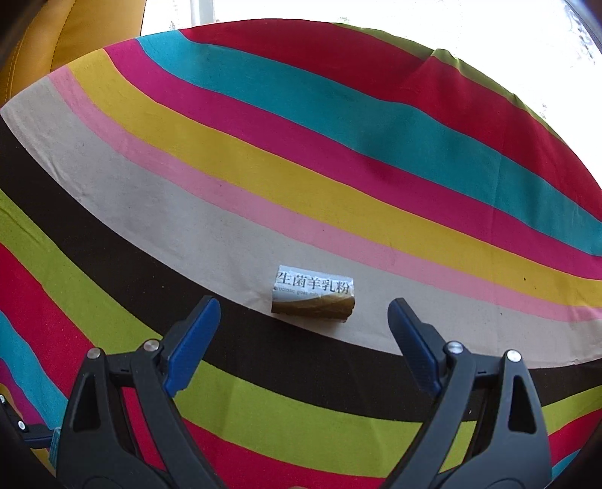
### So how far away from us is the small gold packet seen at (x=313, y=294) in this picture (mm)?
119 mm.

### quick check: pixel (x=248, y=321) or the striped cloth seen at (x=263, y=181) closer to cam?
Pixel (x=248, y=321).

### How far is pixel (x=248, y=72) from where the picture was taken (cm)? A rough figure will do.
20 cm.

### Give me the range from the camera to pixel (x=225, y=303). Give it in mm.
137 mm.

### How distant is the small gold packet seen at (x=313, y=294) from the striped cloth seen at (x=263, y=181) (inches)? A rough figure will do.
4 in.

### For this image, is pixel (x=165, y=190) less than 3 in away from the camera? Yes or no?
No.

